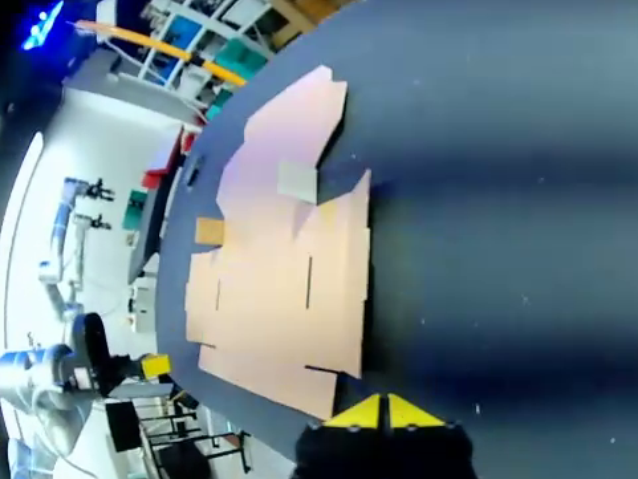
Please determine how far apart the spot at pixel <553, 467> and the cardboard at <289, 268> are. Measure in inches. Close to 10.2 in.
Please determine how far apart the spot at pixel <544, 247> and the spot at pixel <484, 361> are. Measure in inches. Close to 2.9 in.
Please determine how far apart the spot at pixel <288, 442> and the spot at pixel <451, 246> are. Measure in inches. Close to 9.1 in.
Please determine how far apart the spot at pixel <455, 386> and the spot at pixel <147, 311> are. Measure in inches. Close to 118.0 in.
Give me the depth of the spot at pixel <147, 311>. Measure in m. About 2.405 m from the camera.
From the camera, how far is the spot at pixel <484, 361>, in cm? That's 12.1 cm.
